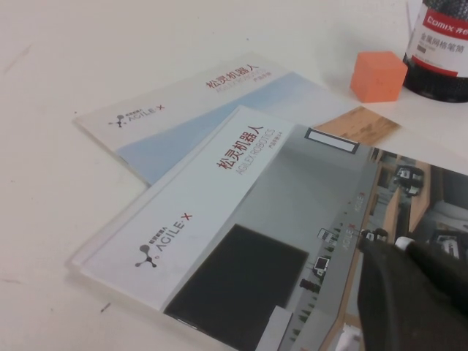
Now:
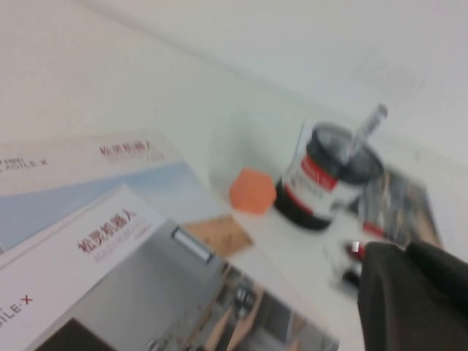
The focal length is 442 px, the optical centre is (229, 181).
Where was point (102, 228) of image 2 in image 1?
[235, 146]
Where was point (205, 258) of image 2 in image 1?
[349, 150]
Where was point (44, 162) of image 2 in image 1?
[160, 107]
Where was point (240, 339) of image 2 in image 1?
[421, 215]
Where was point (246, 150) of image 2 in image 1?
[354, 49]
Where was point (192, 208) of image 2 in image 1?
[318, 111]
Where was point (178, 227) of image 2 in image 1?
[310, 129]
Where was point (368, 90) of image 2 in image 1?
out of view
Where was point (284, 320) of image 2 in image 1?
[465, 190]
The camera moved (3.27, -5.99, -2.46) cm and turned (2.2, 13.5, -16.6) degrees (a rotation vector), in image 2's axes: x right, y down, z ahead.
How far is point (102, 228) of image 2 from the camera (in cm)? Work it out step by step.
In image 1: (235, 146)
Lens distortion: small
With the camera's turn undone = (235, 146) rotated by (-2.2, -13.5, 16.6) degrees = (138, 150)
Parallax in y = 150 − 228 = -78 px
Pixels from centre = 150 − 181 = -31 px
Depth = (focal length × move down − pixels from centre × move ahead) ÷ parallax = (442 × (-5.99) − (-31) × (-2.46)) ÷ (-78) = (-2647.58 − 76.26) ÷ (-78) = -2723.84 ÷ (-78) = 34.9 cm
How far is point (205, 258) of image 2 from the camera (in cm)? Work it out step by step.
In image 1: (349, 150)
Lens distortion: small
With the camera's turn undone = (349, 150) rotated by (-2.2, -13.5, 16.6) degrees = (245, 187)
Parallax in y = 187 − 258 = -71 px
Pixels from centre = 187 − 181 = 6 px
Depth = (focal length × move down − pixels from centre × move ahead) ÷ parallax = (442 × (-5.99) − 6 × (-2.46)) ÷ (-71) = (-2647.58 − (-14.76)) ÷ (-71) = -2632.82 ÷ (-71) = 37.1 cm
